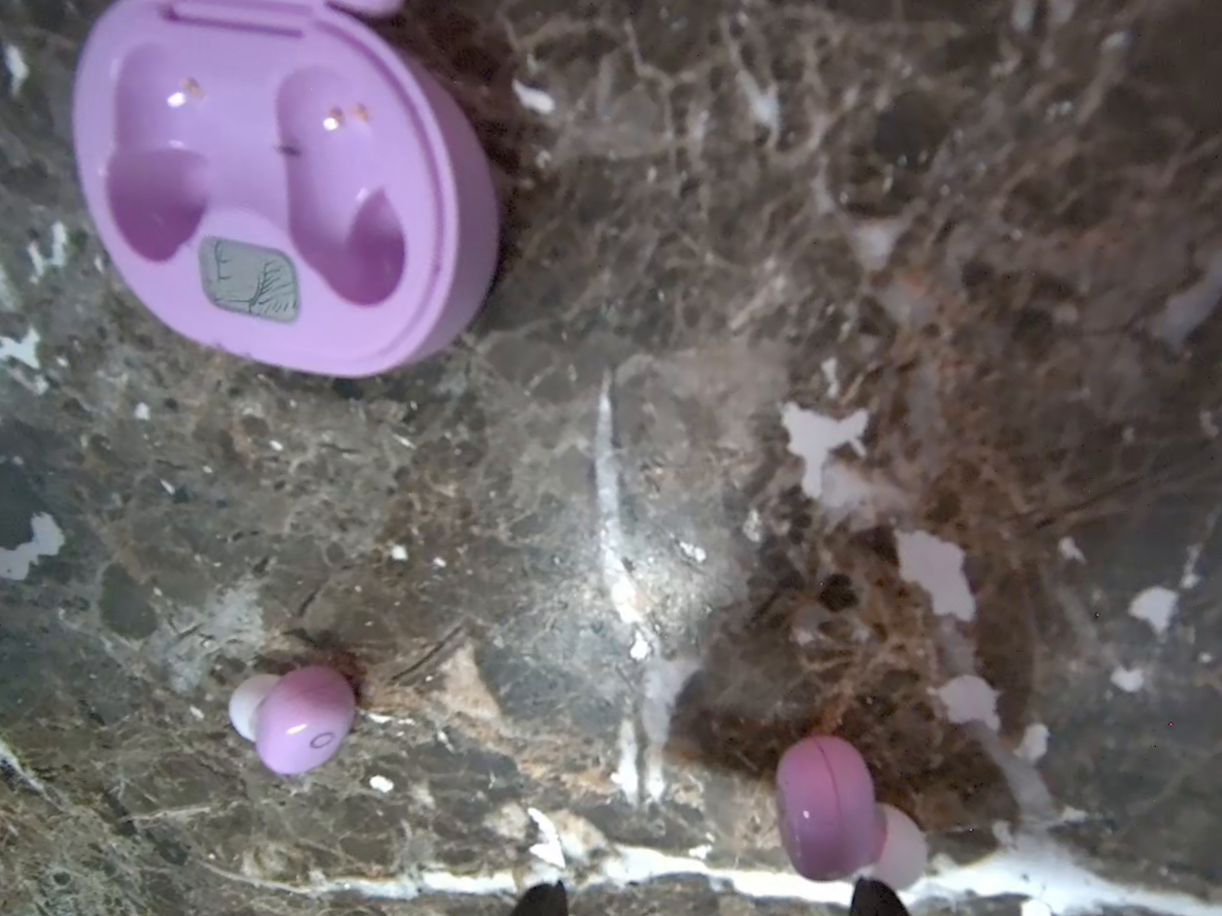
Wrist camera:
Question: which way would the lilac charging case at (x=285, y=169) have to go, left or right, to be in the middle of the frame horizontally?
Options: left | right
Answer: right

Question: Does the lilac earbud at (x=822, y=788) have a width smaller than 3.3 cm?
Options: Yes | No
Answer: Yes

Question: Which side of the image would the lilac earbud move toward on its way to the lilac charging case at (x=285, y=169), the left or the right?
Options: right | left
Answer: left

Question: To place the lilac charging case at (x=285, y=169) at the lilac earbud, would a person move it down or up in the picture?
Options: down | up
Answer: down

